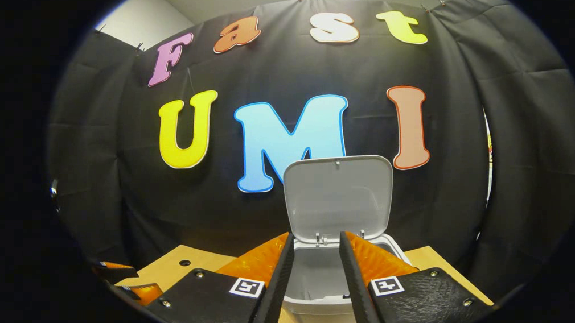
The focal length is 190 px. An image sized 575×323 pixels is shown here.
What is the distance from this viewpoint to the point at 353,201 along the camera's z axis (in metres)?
0.29

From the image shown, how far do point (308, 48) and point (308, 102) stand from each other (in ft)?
0.79

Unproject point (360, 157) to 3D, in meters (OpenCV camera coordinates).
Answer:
(0.118, -0.007, 0.276)

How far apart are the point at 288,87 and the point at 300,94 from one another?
0.165ft

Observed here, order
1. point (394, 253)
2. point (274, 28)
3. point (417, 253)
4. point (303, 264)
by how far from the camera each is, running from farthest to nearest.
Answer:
point (274, 28) → point (417, 253) → point (303, 264) → point (394, 253)

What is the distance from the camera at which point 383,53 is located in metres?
0.45

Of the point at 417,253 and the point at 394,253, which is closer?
the point at 394,253

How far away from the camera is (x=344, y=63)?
47.9 centimetres

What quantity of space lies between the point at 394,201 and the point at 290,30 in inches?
30.93

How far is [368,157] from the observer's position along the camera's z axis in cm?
27.3

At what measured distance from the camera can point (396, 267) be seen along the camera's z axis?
0.238 feet

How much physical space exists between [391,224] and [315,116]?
479mm

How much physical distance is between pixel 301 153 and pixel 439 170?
481 mm

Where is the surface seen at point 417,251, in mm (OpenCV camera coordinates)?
(478, 405, 478)

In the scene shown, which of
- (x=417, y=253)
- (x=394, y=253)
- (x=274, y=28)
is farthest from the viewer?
(x=274, y=28)

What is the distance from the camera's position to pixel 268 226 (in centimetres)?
56.0

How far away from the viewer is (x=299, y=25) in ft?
1.66

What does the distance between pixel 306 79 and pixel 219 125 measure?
32.0 centimetres

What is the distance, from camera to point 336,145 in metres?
0.48

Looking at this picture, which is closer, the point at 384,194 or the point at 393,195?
the point at 384,194

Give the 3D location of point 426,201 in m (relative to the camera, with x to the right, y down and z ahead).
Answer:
(0.473, 0.164, 0.476)

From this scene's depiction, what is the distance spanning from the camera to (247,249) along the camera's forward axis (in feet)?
2.00

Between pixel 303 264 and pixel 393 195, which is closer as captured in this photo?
pixel 303 264
